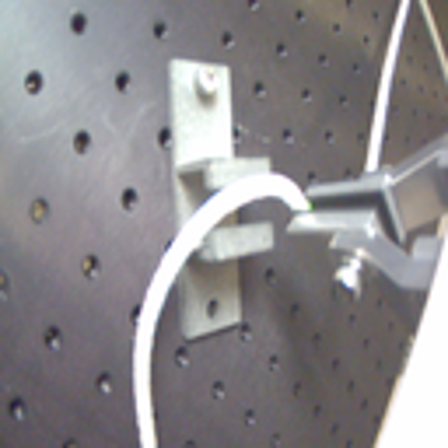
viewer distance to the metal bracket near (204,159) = 13 cm
